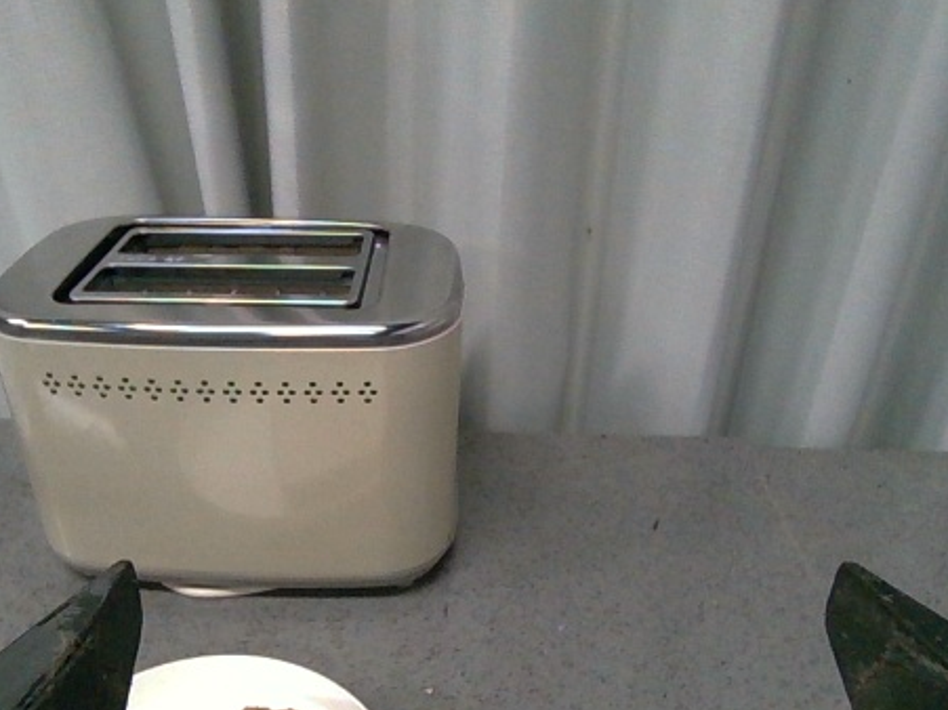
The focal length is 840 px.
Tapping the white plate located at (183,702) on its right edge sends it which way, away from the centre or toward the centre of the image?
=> Away from the centre
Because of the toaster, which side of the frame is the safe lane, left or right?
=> Right
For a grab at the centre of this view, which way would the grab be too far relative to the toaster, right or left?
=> Right
